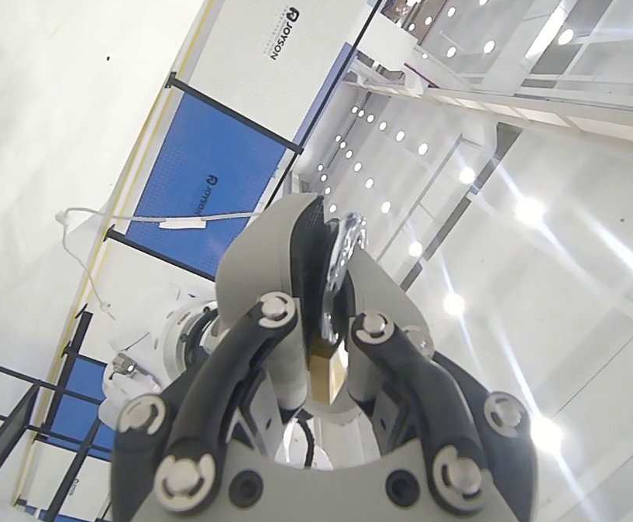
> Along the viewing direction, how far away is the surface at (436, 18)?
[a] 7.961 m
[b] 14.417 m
a
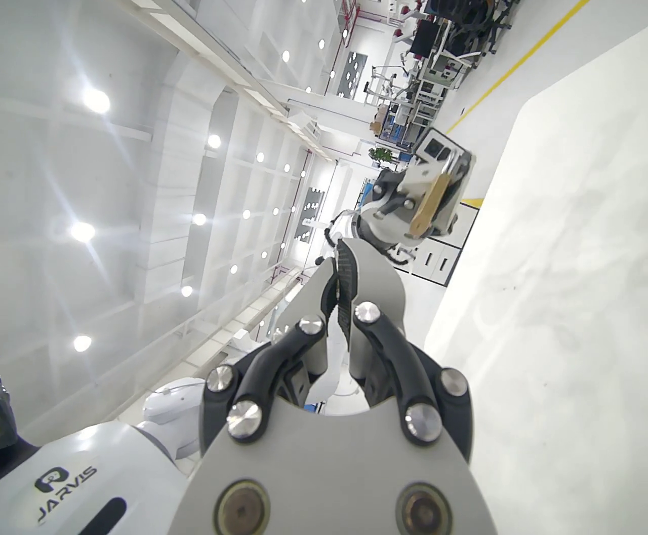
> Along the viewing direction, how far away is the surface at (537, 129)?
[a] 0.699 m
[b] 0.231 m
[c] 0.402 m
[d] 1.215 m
c
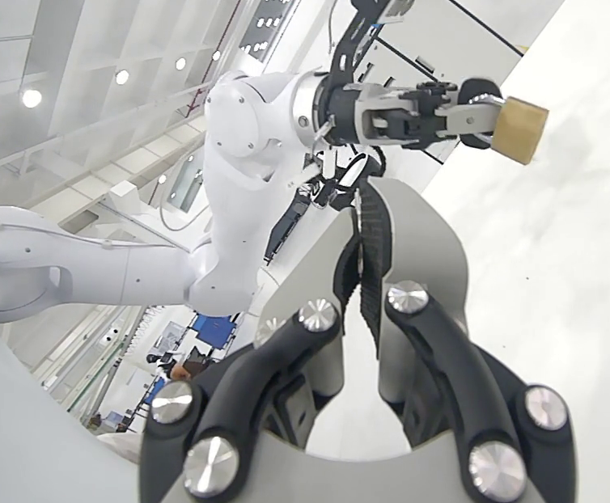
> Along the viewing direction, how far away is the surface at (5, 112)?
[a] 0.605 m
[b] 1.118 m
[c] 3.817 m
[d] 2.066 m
c
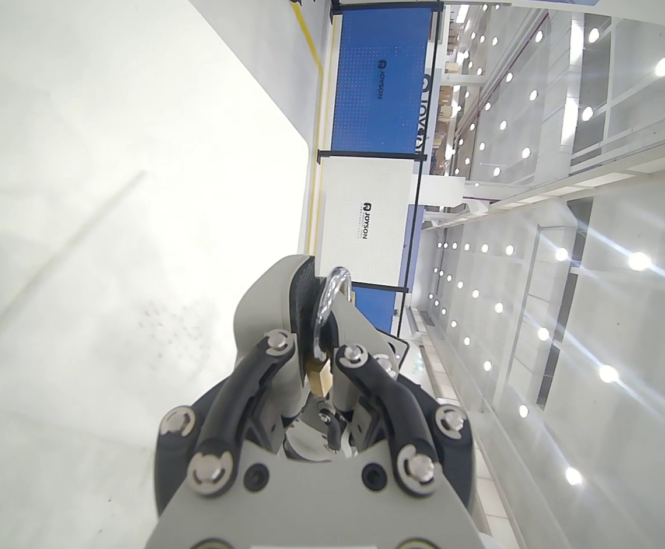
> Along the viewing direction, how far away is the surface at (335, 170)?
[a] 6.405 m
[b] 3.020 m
b
